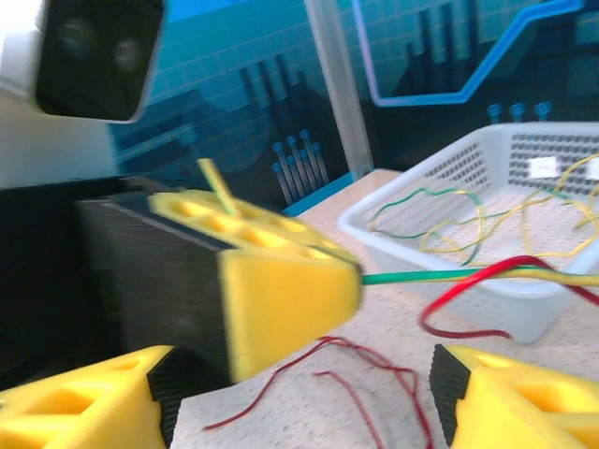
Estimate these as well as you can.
[request] Q: distance between point [387, 54] and point [524, 39] (m)?
[reply] 0.255 meters
[request] What is the depth value of point [4, 204] (m)?
[reply] 0.083 meters
[request] So how far away from us is point [14, 195] in this picture (m)?
[reply] 0.085 meters
[request] Work out how far point [173, 136] is from the camera's viewpoint. Measure in m.
[reply] 0.669 meters
[request] Which one's nearer, point [524, 39] or point [387, 54]?
[reply] point [524, 39]
[request] distance from camera to point [359, 427] (m)?
[reply] 0.328 meters
[request] point [86, 282] further than 0.3 meters from cam
(yes/no)
[reply] no
